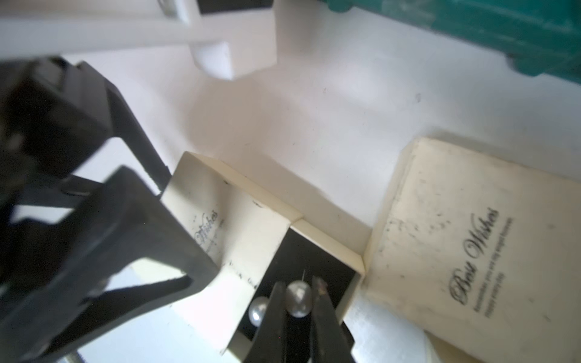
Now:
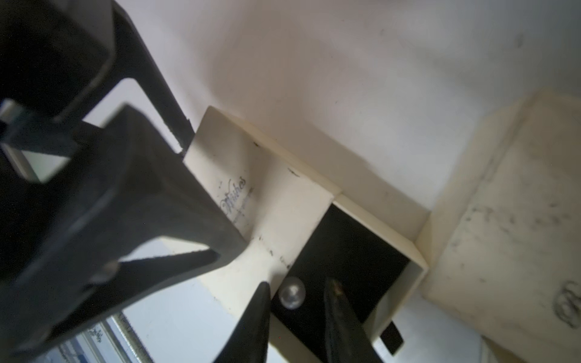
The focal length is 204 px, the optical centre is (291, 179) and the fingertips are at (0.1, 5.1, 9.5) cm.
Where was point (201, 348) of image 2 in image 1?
out of view
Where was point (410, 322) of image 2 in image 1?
[356, 319]
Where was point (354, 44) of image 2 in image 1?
[304, 98]
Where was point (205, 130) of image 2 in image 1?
[180, 172]
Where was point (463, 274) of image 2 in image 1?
[389, 273]
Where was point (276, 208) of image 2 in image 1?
[243, 235]
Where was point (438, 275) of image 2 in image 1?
[372, 276]
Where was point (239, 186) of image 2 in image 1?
[212, 219]
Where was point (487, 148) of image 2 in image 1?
[397, 177]
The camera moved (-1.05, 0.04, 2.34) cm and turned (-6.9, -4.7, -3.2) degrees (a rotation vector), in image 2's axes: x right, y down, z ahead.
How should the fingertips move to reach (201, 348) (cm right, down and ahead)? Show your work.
Match in image 1: out of view, so can't triangulate
Estimated depth ≈ 15.9 cm
Right of the camera ≈ -7.0 cm
Down from the camera ≈ 12.3 cm
Offset = (right, down, depth) − fingertips = (-7.0, 12.3, 15.9) − (0.1, 5.1, 9.5) = (-7.1, 7.2, 6.4) cm
Would closing now pinch that exact spot? no
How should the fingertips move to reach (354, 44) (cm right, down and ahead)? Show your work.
Match in image 1: (304, 98)
Lens distortion: small
Without the rotation = (304, 98) rotated by (6.9, 4.7, 3.2) degrees = (328, 68)
Parallax in x = 328 − 354 = -26 px
Pixels from centre = 328 − 291 = 37 px
Depth = (focal length × move right − pixels from centre × move ahead) ÷ parallax = (204 × (-1.05) − 37 × 2.34) ÷ (-26) = (-214.2 − 86.58) ÷ (-26) = -300.78 ÷ (-26) = 11.6 cm
Right of the camera ≈ 3.6 cm
Down from the camera ≈ -7.2 cm
Offset = (right, down, depth) − fingertips = (3.6, -7.2, 11.6) − (0.1, 5.1, 9.5) = (3.5, -12.3, 2.1) cm
Would closing now pinch that exact spot? no
